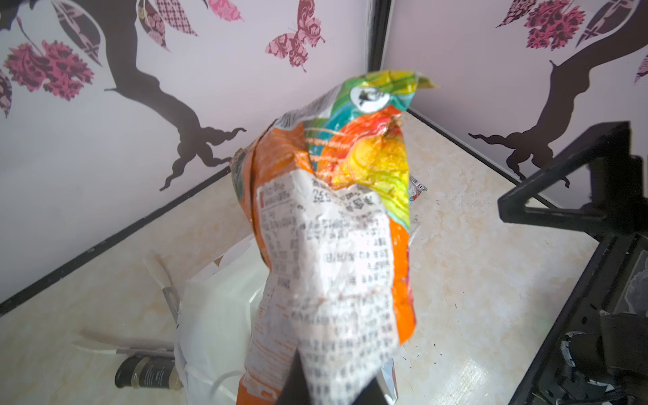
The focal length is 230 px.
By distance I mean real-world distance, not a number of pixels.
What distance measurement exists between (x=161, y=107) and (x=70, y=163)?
186 millimetres

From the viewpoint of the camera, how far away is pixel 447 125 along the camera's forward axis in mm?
708

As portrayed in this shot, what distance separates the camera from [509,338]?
1.335 ft

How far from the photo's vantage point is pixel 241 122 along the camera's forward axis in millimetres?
612

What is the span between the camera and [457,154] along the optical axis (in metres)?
0.620

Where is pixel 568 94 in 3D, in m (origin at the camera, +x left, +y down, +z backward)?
(-0.489, -0.186, -0.458)

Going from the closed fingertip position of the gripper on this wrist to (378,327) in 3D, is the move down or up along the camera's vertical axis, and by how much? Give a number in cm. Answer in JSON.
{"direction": "up", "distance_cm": 1.9}

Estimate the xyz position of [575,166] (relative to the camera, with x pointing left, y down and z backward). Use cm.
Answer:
(-15.1, -1.5, -13.8)

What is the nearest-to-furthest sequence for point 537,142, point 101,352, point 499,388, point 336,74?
point 499,388, point 101,352, point 537,142, point 336,74

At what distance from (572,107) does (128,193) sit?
3.221ft

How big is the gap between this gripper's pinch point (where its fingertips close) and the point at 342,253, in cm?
5.2

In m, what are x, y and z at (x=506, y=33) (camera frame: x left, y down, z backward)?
(-0.383, -0.319, -0.484)

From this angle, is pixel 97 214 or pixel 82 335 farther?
pixel 97 214

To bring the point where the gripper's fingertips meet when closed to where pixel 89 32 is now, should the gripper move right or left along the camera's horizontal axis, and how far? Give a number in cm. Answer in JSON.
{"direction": "left", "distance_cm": 36.4}

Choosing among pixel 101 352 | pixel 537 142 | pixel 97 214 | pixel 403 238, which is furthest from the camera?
pixel 537 142

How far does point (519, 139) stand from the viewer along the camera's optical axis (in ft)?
1.879

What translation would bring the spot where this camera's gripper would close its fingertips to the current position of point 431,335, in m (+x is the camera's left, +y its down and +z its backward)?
(-0.191, 0.193, -0.319)

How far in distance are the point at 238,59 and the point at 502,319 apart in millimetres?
737

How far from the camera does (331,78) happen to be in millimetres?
734

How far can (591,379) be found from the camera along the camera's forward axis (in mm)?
356

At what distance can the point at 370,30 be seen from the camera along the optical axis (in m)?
0.712

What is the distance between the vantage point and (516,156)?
0.599m

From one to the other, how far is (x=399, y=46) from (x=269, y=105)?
43.2 centimetres

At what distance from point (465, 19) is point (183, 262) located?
0.826 meters

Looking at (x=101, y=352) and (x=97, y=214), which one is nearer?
(x=101, y=352)

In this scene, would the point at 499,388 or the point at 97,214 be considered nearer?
the point at 499,388

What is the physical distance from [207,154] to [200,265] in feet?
0.877
